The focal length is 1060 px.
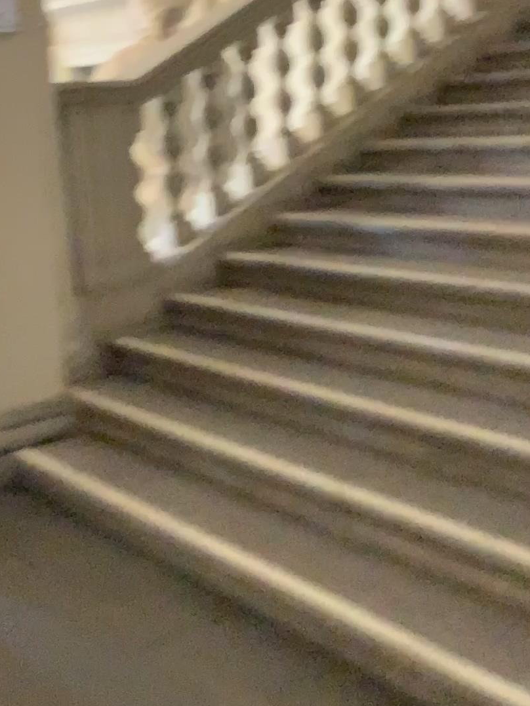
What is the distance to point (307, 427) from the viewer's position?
3.57 meters

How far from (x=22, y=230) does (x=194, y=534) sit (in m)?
1.55

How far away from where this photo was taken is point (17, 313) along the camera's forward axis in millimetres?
4145

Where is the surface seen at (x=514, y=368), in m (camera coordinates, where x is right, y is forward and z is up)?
(0.79, 3.36, -0.05)

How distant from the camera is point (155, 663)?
2736 millimetres

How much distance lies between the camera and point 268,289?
15.0 feet

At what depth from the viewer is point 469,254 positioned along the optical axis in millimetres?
4024

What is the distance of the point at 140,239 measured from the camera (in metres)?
4.82

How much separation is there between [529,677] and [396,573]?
59 cm

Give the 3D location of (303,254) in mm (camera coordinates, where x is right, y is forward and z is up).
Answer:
(170, 4712, 441)

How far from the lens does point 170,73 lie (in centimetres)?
484

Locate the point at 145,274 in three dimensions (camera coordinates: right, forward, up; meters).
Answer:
(-0.54, 4.80, 0.36)

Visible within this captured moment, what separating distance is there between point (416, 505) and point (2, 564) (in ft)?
4.45

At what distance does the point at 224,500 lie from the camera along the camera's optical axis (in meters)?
3.48

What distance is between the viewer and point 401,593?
2759 mm
